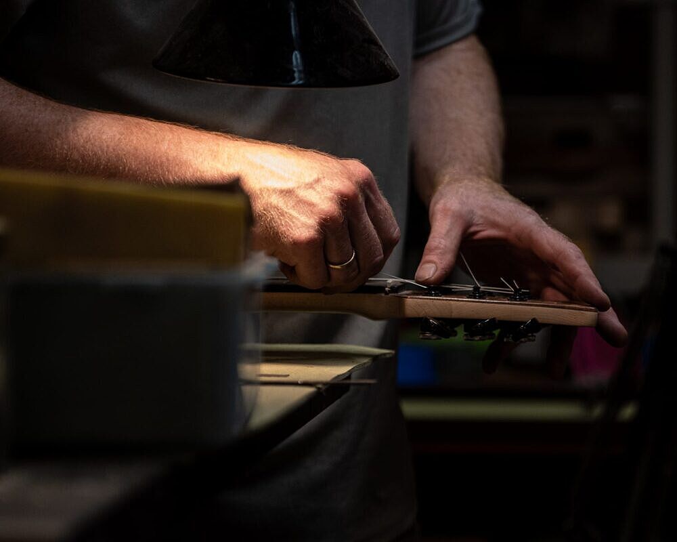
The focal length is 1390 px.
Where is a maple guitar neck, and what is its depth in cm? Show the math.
Position in the image: (425, 305)
Edge pixels: (263, 297), (596, 313)
Size in the image = √((596 - 263)² + (313 - 297)²) = 333 px
Real size ≈ 28.0 cm
Depth = focal length × real size / size in the image = 1390 × 28.0 / 333 = 116.9 cm
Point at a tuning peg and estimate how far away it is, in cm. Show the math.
Position in the image: (436, 329)
Edge pixels: (420, 328), (455, 330)
Size in the image = √((455 - 420)² + (330 - 328)²) = 35 px
Real size ≈ 2.9 cm
Depth = focal length × real size / size in the image = 1390 × 2.9 / 35 = 115.2 cm
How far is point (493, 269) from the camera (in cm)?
139.8
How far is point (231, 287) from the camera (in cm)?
80.5
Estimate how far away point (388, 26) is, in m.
1.481
